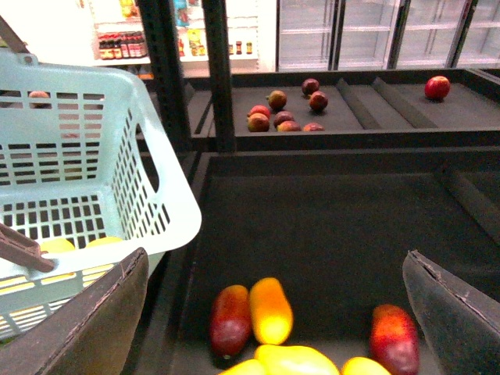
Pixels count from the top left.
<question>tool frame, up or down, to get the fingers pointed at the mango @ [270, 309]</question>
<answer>Down.</answer>
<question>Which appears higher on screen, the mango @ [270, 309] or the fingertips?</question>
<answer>The fingertips.</answer>
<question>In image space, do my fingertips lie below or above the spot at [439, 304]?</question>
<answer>Above.</answer>
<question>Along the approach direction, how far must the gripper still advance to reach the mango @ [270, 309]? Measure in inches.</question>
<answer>10.1 in.</answer>
